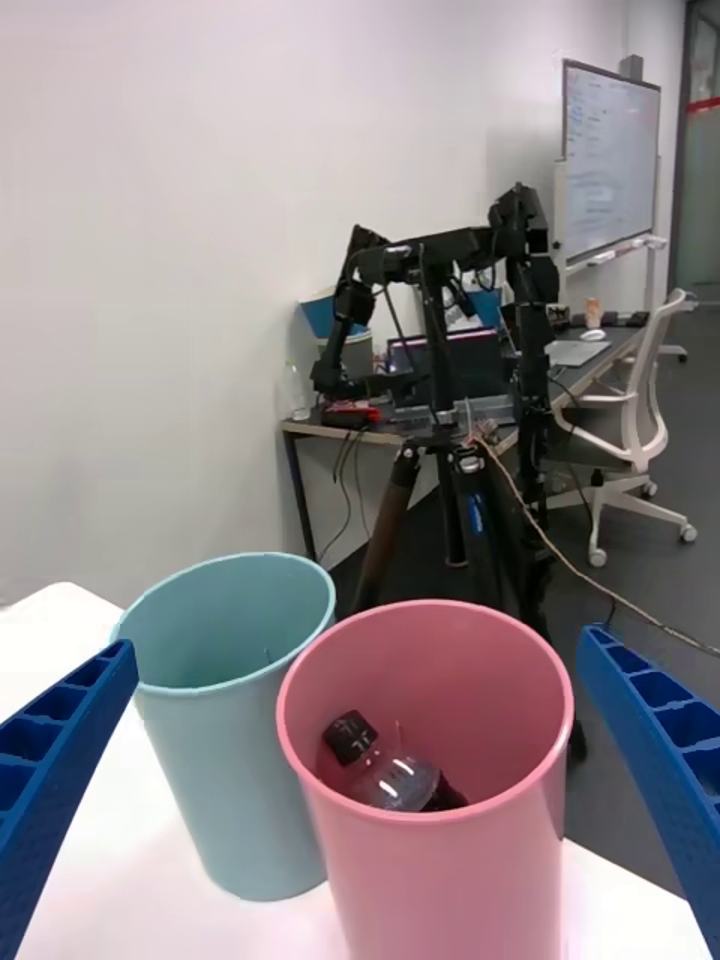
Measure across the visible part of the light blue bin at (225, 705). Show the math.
True size ~ 25.9 cm
Edge pixels: (216, 884), (228, 557)
Size in pixels = sqrt((228 - 216)**2 + (884 - 557)**2) = 327 px
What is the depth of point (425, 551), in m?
2.491
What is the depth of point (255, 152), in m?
1.768
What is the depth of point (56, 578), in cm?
150.3
